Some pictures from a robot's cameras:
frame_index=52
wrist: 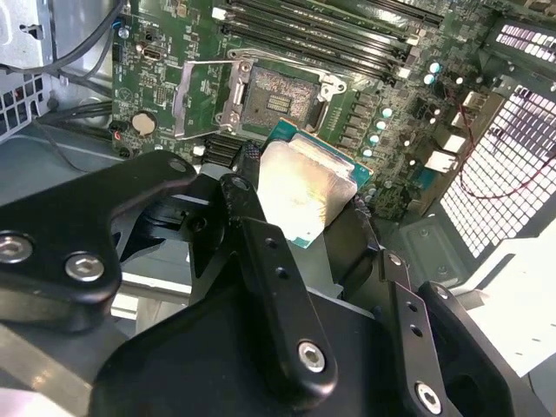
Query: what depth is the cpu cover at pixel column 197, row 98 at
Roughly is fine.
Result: 30 cm.
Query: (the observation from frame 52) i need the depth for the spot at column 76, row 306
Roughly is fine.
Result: 6 cm.
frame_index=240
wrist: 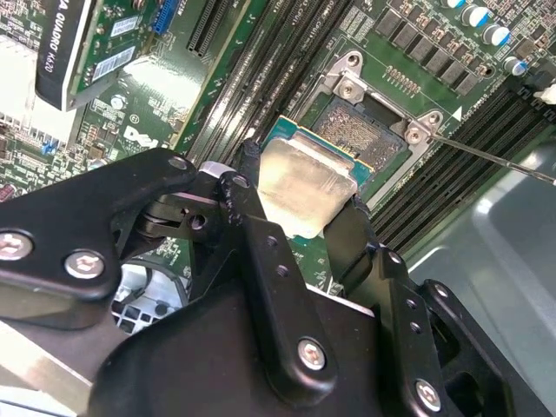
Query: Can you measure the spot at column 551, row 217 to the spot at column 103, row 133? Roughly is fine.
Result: 24 cm.
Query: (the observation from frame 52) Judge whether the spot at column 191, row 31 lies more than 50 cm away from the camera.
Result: No.
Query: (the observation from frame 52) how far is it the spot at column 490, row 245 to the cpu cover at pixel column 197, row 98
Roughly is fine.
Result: 26 cm.
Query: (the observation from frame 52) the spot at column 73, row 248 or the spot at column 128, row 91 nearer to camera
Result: The spot at column 73, row 248.
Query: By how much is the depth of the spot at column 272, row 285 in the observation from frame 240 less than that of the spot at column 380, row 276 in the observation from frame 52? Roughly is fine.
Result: 3 cm.
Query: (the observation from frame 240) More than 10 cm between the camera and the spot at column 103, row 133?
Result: Yes.
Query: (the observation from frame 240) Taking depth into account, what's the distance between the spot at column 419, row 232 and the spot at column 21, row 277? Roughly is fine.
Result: 22 cm.
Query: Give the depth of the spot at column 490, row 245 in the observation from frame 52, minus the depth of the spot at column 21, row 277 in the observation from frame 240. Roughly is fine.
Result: 19 cm.
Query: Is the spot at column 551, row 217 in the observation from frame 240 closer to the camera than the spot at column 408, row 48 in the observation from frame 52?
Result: Yes.
